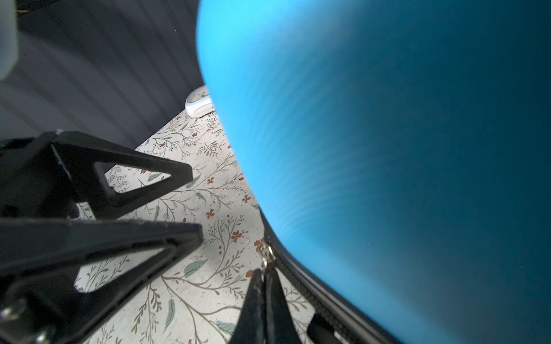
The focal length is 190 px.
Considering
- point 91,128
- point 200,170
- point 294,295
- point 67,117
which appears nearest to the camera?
point 294,295

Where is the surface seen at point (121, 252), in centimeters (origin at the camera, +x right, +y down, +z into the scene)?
(-6.3, 3.5, 8.4)

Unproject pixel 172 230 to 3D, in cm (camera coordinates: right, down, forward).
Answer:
(-4.6, 2.9, 9.5)

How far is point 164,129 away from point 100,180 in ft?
1.400

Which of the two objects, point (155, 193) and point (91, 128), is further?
point (91, 128)

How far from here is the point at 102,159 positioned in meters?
0.127

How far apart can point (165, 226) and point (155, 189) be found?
0.068 m

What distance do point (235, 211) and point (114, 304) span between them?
6.57 inches

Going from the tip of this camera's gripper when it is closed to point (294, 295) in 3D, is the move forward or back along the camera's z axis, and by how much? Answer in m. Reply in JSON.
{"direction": "forward", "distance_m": 0.079}

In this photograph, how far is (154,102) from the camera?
55.1cm

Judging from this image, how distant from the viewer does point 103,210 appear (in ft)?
0.476

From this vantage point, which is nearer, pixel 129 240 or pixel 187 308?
pixel 129 240

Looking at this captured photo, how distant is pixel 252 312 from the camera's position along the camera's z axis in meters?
0.065

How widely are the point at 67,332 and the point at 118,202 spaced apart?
0.083m

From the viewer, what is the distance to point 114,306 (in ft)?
0.306

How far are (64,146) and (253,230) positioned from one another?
6.89 inches

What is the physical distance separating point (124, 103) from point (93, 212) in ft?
1.536

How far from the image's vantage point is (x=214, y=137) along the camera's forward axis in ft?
1.306

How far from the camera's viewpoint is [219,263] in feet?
0.711

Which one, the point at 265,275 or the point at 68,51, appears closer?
the point at 265,275

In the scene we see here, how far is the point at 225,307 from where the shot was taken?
0.185 m

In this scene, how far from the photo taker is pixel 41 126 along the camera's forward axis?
412 mm

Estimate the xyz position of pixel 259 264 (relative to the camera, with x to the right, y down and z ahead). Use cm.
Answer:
(-0.6, 9.4, 20.1)

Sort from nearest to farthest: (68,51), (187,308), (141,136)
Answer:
(187,308) → (68,51) → (141,136)

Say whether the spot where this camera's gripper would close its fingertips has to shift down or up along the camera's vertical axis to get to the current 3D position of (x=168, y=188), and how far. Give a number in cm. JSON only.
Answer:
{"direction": "up", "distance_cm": 3.5}

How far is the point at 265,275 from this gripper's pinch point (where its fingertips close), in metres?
0.012

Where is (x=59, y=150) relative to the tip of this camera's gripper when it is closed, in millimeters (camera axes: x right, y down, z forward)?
(-125, -60, 24)
